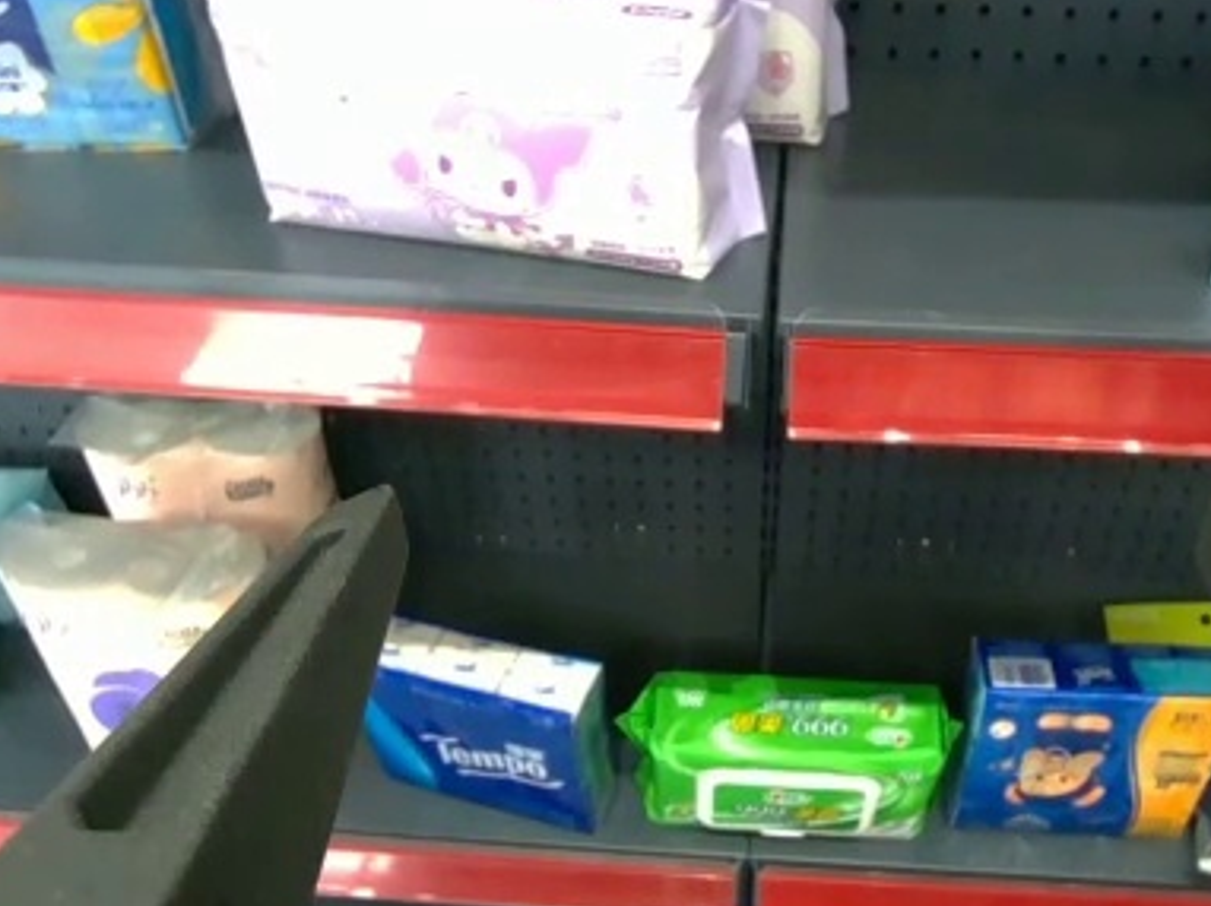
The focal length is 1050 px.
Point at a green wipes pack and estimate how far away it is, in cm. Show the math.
Location: (784, 755)
Edge pixels: (643, 747), (944, 766)
Span in pixels = sqrt((944 - 643)^2 + (766 - 747)^2) = 302 px
Actual span: about 18.1 cm
Depth = focal length * actual span / span in pixels = 1050 * 18.1 / 302 = 62.9 cm
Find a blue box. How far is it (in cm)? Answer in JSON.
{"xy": [489, 733], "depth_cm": 60.8}
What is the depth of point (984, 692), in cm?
61.4
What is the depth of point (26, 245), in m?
0.418
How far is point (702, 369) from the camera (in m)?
0.404
